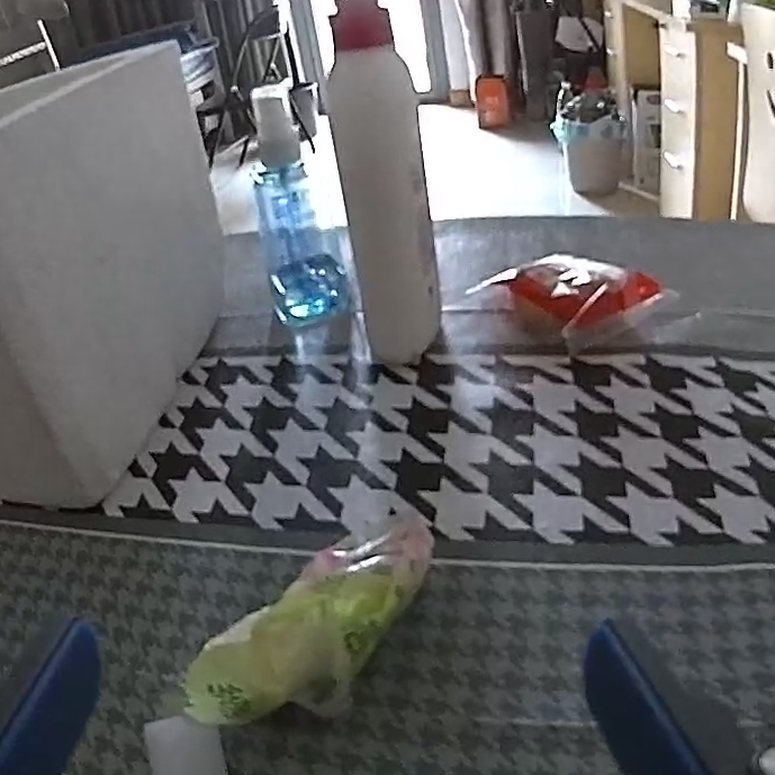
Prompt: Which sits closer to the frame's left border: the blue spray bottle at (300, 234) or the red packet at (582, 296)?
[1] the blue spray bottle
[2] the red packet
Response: 1

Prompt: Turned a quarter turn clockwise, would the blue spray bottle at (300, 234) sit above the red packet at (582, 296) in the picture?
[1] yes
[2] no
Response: 1

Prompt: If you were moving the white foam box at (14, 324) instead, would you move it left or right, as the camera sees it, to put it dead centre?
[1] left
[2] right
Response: 2

